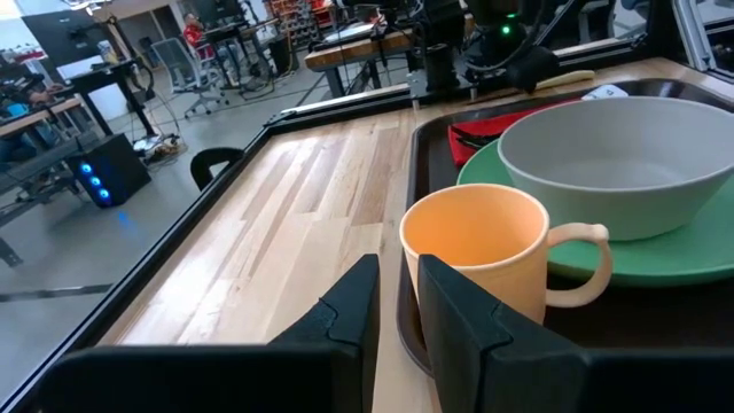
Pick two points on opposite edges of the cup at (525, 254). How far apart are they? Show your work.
Physical span ~ 12.7 cm
Edges: (400, 228), (610, 273)
Span in the image = sqrt((610 - 400)**2 + (273 - 228)**2) = 215 px
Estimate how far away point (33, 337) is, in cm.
190.3
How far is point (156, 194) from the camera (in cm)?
318.1
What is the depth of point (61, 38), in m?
3.263
